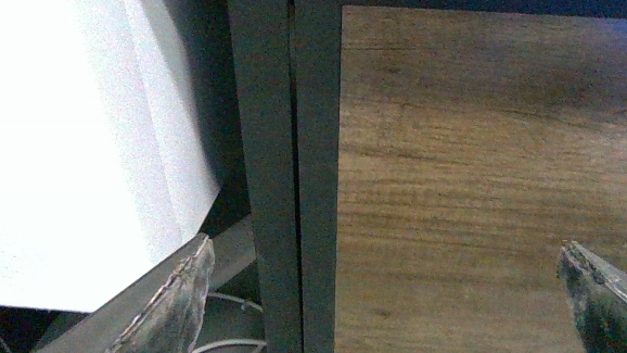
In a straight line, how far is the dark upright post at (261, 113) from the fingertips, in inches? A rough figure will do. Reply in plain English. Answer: Straight-line range from the fingertips to the dark upright post at (261, 113): 8 in.
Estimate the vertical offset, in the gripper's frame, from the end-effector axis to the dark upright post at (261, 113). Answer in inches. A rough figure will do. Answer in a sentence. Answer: The up/down offset of the dark upright post at (261, 113) from the tool axis, in the end effector's frame, is 2 in down.
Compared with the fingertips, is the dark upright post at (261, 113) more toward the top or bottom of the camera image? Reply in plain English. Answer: The dark upright post at (261, 113) is nearer the top of the camera image than the fingertips.
